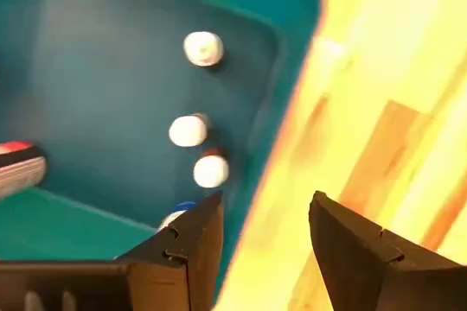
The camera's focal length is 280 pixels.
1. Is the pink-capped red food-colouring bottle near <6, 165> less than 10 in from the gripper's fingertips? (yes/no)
Yes.
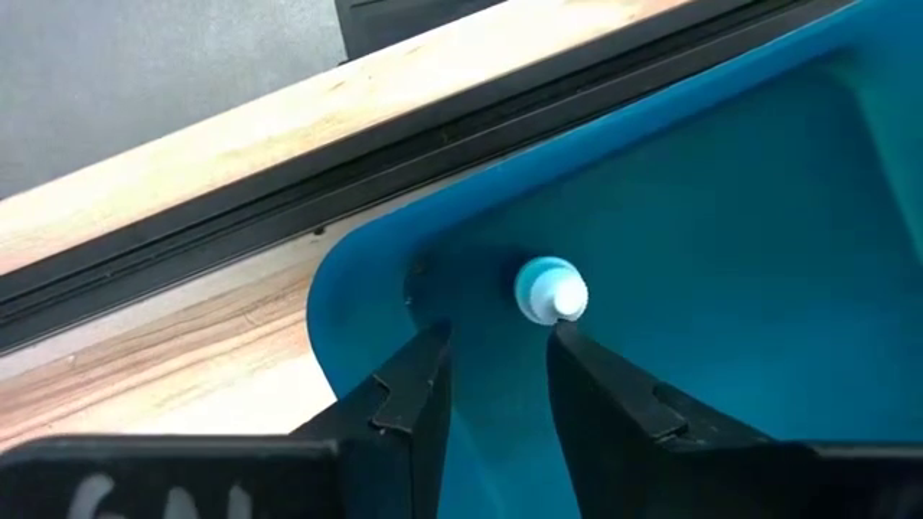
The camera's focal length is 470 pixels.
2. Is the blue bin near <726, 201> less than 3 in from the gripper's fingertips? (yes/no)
No.
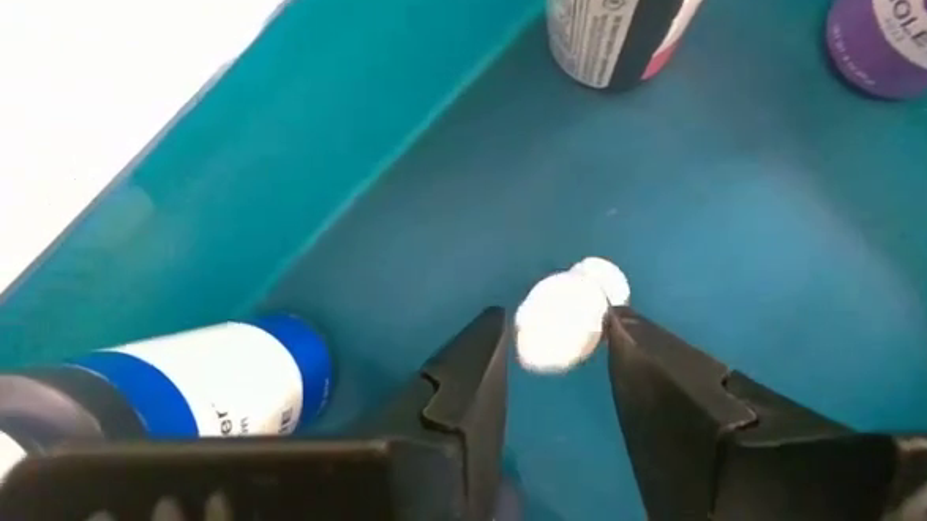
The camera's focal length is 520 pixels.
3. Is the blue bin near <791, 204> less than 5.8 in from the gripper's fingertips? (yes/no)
Yes.
